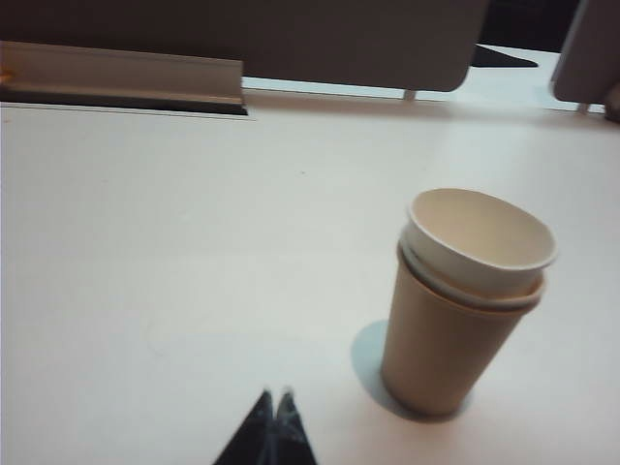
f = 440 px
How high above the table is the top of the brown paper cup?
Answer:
9 cm.
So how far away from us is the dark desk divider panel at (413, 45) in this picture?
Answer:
77 cm.
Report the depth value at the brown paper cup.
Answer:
22 cm.
